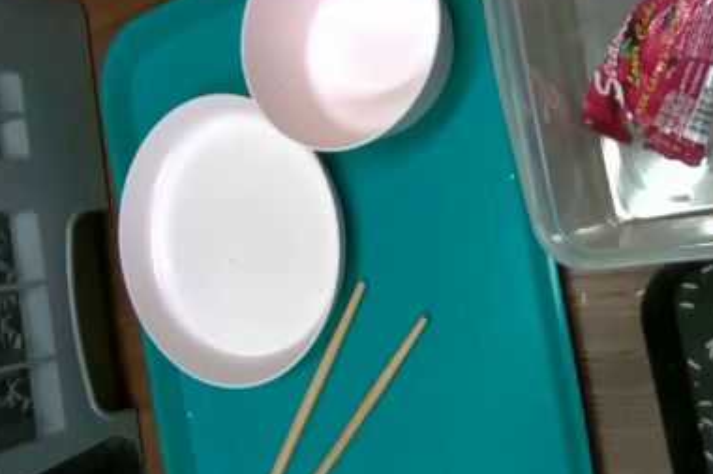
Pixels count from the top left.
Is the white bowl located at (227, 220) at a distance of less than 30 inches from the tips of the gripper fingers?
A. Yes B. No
A.
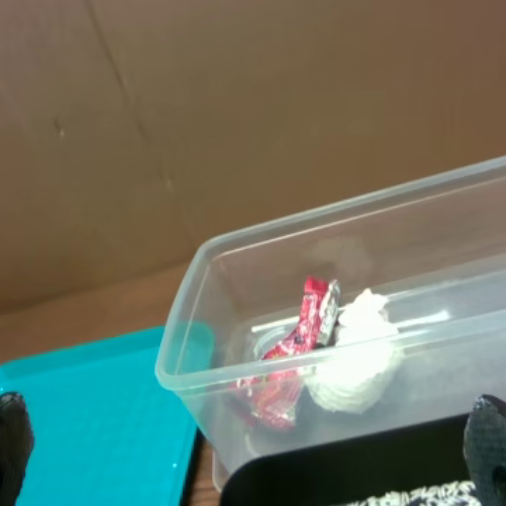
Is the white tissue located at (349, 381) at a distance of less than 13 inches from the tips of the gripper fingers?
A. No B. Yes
B.
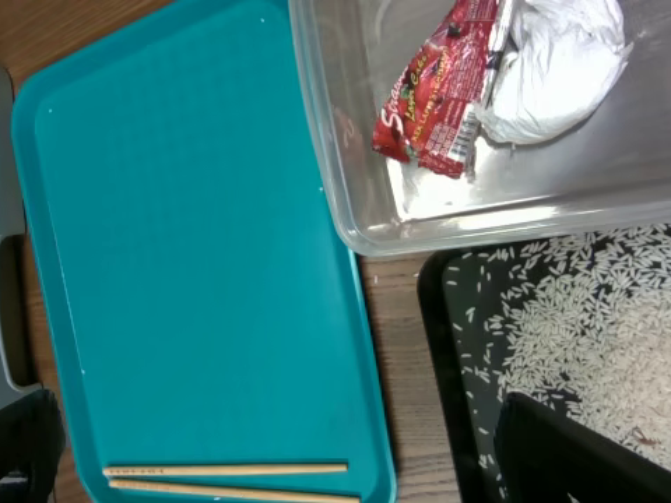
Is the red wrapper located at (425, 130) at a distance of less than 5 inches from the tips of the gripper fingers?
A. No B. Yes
A.
